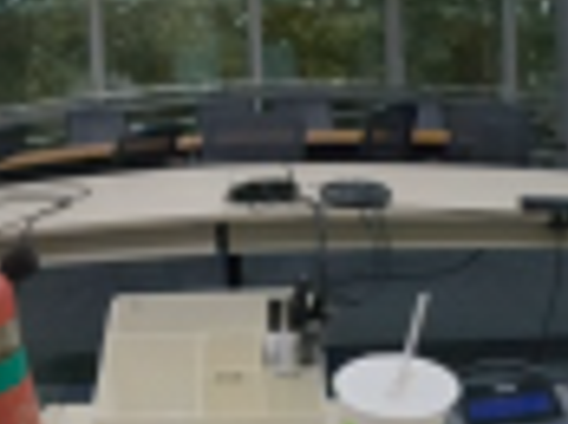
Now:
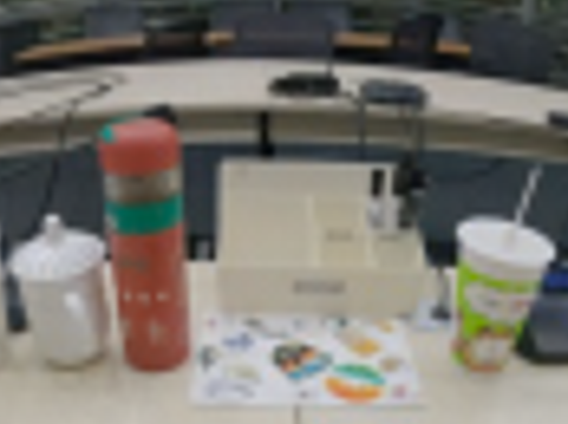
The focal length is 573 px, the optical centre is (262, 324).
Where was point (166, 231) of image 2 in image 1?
[9, 392]
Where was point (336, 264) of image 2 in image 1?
[221, 412]
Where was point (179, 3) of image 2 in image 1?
[165, 105]
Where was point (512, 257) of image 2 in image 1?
[398, 410]
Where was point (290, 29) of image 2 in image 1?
[262, 129]
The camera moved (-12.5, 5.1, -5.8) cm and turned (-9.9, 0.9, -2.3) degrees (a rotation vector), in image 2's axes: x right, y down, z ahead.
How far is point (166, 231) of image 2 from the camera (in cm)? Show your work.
Same point in image 1: (9, 392)
Lens distortion: too large to triangulate
Depth by eye ≈ 46.4 cm
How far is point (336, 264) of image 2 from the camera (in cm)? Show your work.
Same point in image 1: (221, 412)
Lens distortion: small
Without the rotation = (221, 412) rotated by (9.9, -0.9, 2.3) degrees = (211, 311)
Shift in x = 211 − 336 = -125 px
Pixels from centre = 211 − 262 = -51 px
Depth = (focal length × move right − pixels from centre × move ahead) ÷ shift = (573 × (-12.5) − (-51) × (-5.8)) ÷ (-125) = (-7162.5 − 295.8) ÷ (-125) = -7458.3 ÷ (-125) = 59.7 cm
